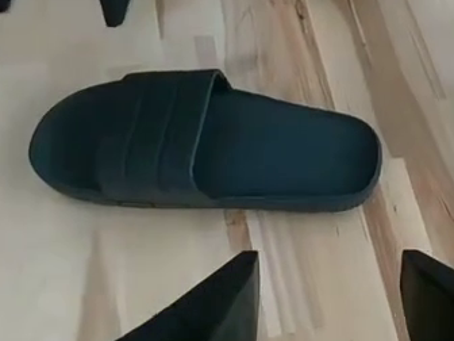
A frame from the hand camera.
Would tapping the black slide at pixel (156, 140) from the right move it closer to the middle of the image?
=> no
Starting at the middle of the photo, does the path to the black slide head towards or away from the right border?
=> away from
